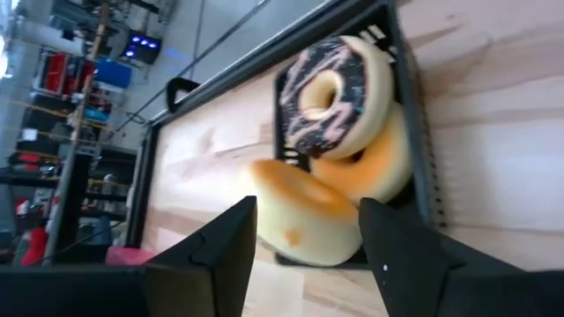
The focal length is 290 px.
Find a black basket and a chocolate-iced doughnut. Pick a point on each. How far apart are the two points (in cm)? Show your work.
Black basket: pixel (371, 25), depth: about 18.3 cm
Chocolate-iced doughnut: pixel (336, 93), depth: about 18.1 cm
Offset in the image plane: about 5.1 cm
Depth offset = 18.3 - 18.1 = 0.2 cm
Straight-line distance = sqrt(offset in the image plane^2 + depth offset^2) = sqrt(5.1^2 + 0.2^2) = 5.1 cm
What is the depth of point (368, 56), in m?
0.162
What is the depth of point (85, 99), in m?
4.899
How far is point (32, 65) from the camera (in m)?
4.457
